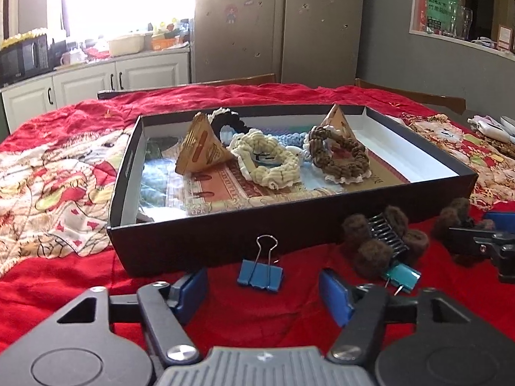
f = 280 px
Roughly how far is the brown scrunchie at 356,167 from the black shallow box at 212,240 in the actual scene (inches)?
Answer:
6.3 inches
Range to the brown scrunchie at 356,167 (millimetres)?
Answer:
258 millimetres
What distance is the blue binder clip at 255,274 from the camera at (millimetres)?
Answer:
169 millimetres
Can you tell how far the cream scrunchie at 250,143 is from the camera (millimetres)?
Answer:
260 millimetres
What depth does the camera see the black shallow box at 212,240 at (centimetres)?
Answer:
16.6 centimetres
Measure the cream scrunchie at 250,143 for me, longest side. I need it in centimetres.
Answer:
7.4 centimetres
